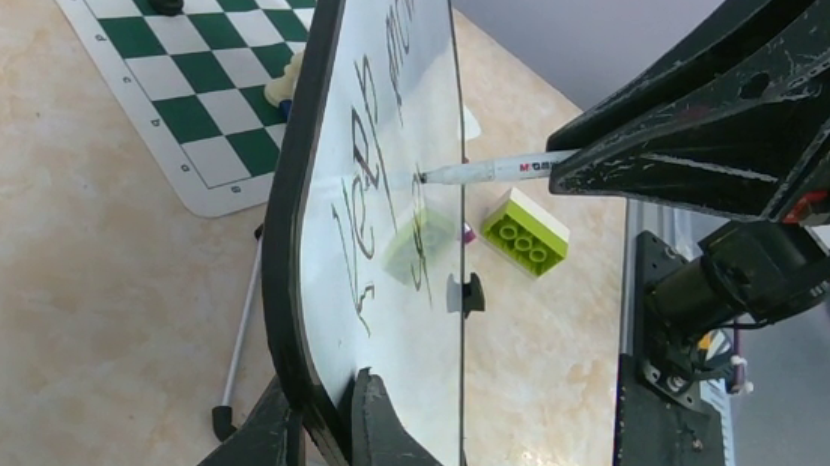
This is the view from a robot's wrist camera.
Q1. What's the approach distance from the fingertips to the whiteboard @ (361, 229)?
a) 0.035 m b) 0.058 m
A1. a) 0.035 m

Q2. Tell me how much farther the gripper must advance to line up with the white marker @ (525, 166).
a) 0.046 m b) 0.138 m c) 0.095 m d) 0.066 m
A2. b) 0.138 m

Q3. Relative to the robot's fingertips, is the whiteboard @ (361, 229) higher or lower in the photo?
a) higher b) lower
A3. a) higher

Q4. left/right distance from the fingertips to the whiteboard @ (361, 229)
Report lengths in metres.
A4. right 0.008 m

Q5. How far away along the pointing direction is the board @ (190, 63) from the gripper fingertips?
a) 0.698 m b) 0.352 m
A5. b) 0.352 m

